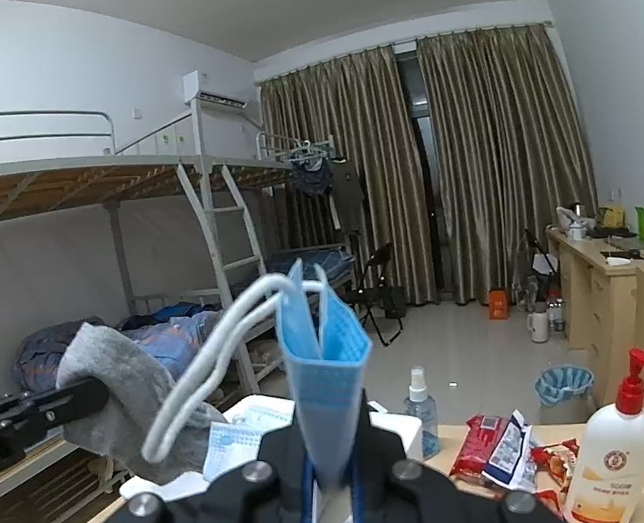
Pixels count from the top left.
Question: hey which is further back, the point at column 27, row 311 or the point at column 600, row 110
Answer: the point at column 600, row 110

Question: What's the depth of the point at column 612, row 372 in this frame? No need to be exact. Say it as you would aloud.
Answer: one hundred twenty centimetres

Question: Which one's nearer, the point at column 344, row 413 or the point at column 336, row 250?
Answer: the point at column 344, row 413

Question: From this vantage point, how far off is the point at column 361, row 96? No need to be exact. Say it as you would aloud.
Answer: three hundred fifty-six centimetres

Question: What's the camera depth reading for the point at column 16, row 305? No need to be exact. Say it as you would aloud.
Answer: one hundred sixty-six centimetres

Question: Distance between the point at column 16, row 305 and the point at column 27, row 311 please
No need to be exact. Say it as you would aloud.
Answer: eight centimetres

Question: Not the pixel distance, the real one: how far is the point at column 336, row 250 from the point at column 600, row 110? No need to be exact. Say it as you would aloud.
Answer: two hundred eighty-three centimetres

